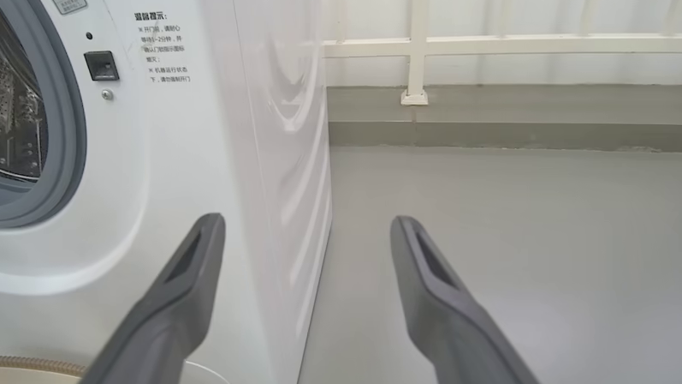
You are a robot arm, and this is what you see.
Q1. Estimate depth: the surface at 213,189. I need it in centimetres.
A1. 31.4 centimetres.

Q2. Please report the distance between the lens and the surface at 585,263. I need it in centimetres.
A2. 73.3 centimetres.

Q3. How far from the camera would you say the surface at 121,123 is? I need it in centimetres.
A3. 30.9 centimetres.

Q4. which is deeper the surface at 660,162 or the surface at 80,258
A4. The surface at 660,162.

